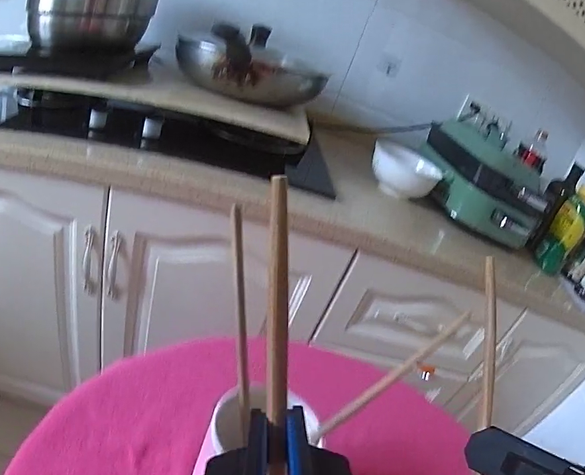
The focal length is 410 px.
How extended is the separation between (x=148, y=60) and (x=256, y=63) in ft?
1.280

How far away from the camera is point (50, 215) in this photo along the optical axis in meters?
0.599

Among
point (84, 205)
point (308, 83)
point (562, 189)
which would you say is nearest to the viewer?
point (84, 205)

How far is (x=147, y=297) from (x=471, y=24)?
1.085m

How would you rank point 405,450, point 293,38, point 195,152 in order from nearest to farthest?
point 405,450 → point 195,152 → point 293,38

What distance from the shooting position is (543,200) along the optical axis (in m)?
0.719

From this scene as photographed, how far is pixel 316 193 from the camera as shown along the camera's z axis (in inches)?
27.21

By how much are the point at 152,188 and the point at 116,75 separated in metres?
0.323

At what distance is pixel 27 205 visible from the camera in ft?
1.921

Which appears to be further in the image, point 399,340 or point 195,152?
point 399,340

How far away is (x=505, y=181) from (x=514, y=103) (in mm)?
521

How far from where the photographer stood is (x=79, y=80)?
622 millimetres

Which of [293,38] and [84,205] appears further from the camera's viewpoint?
[293,38]

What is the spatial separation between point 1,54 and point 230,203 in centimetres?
54.4

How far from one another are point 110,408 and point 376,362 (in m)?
0.596

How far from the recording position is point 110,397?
13.33 inches

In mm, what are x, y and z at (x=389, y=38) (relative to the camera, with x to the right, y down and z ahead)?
(262, -551, 999)

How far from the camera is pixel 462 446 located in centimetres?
43.3

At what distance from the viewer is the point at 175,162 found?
625 mm

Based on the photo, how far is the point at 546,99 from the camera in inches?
41.91

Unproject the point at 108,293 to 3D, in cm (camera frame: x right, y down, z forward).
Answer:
(-33.6, 9.3, 68.8)

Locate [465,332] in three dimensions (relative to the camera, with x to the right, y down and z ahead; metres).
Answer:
(0.356, 0.180, 0.765)

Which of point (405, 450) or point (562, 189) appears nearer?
point (405, 450)
